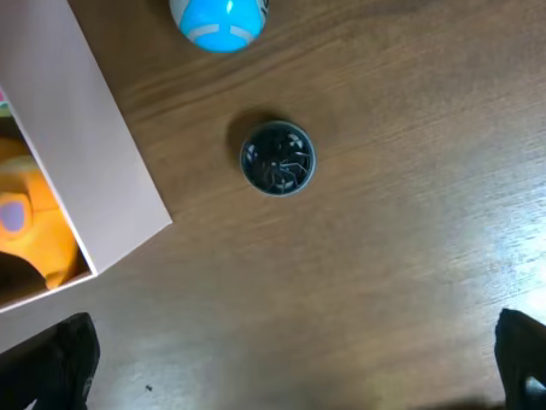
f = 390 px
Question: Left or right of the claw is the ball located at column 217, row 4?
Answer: Left

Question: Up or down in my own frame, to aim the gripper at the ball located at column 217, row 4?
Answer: Up

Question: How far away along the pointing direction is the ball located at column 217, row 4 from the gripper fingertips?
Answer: About 0.171 m

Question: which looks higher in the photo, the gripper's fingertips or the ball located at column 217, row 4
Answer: The ball located at column 217, row 4

